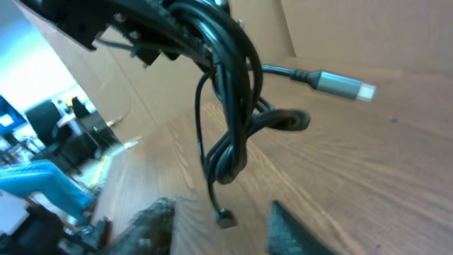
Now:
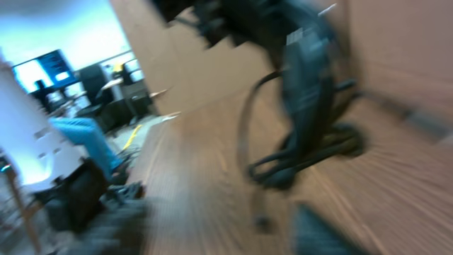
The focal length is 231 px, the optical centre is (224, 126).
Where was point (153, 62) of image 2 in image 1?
[104, 91]
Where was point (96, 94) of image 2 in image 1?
[51, 133]
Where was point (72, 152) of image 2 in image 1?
[15, 204]
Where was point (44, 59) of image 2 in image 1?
out of view
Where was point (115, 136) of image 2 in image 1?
[80, 173]
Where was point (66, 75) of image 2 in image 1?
[12, 120]
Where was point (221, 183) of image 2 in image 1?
[189, 201]
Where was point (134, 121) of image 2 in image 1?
[98, 154]
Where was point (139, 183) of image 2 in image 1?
[105, 219]
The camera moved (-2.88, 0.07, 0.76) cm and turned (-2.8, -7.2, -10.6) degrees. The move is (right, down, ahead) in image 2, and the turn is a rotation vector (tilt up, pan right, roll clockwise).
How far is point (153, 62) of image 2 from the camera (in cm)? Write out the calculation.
Same point in image 1: (104, 91)
Lens distortion: small
Corrected for the turn = (104, 91) rotated by (2.8, 7.2, 10.6) degrees = (147, 64)
Shift in x = 147 - 153 = -6 px, too small to triangulate
Depth ≈ 82.2 cm
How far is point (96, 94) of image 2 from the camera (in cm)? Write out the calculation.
Same point in image 1: (51, 133)
Lens distortion: small
Corrected for the turn = (51, 133) rotated by (2.8, 7.2, 10.6) degrees = (95, 95)
Shift in x = 95 - 96 = -1 px, too small to triangulate
Depth ≈ 329.2 cm
